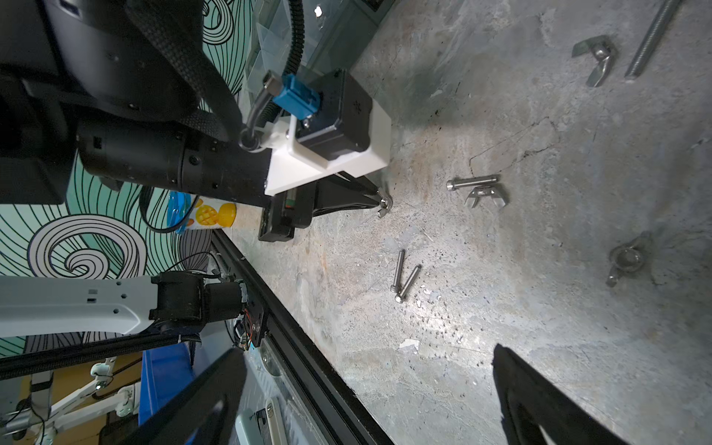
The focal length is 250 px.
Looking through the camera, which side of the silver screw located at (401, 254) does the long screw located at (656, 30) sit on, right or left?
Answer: right
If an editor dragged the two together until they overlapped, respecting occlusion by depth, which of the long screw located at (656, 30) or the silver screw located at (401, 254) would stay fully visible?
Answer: the long screw
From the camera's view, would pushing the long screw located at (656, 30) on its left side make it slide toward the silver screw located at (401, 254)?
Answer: no
